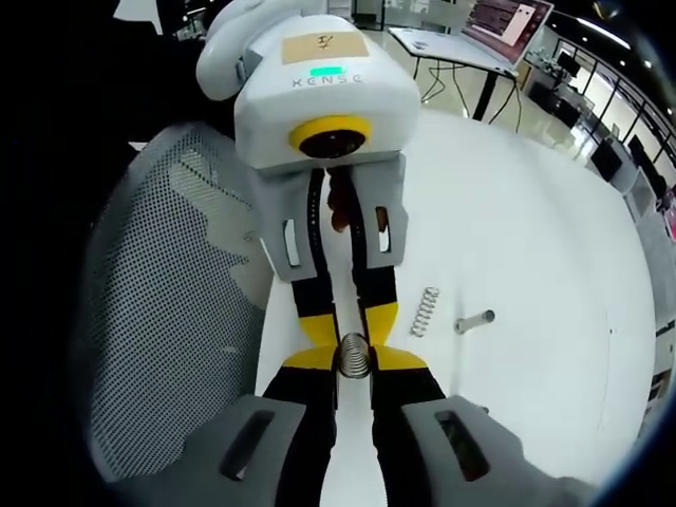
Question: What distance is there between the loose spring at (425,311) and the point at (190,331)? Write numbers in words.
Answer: twenty-three centimetres

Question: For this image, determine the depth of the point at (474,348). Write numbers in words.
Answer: nineteen centimetres

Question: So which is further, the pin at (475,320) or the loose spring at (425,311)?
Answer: the loose spring

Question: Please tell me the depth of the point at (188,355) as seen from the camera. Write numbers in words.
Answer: fifteen centimetres

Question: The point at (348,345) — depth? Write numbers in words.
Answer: twelve centimetres

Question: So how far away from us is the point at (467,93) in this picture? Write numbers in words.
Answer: seventy-one centimetres

